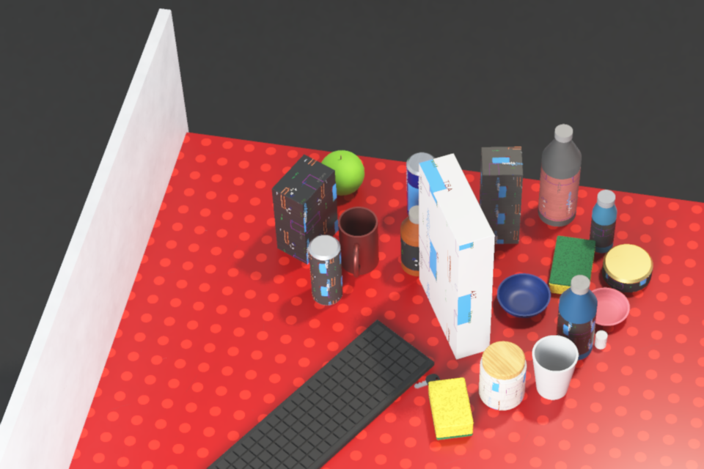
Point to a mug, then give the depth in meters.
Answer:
(358, 240), 3.206 meters

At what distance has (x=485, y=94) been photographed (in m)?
4.461

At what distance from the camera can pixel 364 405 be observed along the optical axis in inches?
121.64

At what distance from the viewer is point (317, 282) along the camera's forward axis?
319.1 cm

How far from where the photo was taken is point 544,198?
10.809 ft

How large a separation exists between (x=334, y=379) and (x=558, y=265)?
1.444ft

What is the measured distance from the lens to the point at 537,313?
318.4 centimetres

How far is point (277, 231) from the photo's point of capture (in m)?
3.282

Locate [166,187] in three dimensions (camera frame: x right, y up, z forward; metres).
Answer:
(-0.334, 0.085, 3.411)

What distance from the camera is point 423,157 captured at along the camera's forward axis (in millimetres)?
3267

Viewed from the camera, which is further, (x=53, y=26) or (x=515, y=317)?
(x=53, y=26)

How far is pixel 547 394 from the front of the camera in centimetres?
309.5

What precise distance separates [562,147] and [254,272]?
0.573 metres

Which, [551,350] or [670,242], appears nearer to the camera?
[551,350]

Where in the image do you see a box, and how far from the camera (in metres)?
(455,255), 2.962 metres

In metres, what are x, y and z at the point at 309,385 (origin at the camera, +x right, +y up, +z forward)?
(-0.071, -0.249, 3.117)

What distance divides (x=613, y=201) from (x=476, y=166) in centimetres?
113.5

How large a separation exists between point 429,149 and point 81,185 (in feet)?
2.626

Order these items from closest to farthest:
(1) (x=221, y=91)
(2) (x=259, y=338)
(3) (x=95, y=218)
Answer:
(3) (x=95, y=218) → (2) (x=259, y=338) → (1) (x=221, y=91)
